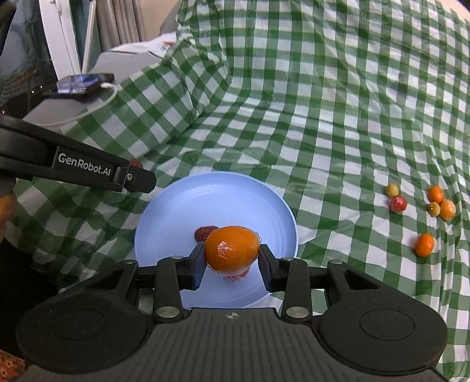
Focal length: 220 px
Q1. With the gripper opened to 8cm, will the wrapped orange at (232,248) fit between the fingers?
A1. Yes.

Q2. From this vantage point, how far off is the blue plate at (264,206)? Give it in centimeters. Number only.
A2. 29.9

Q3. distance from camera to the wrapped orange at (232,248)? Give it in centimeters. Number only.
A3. 12.6

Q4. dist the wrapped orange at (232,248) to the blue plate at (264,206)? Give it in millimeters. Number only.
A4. 179

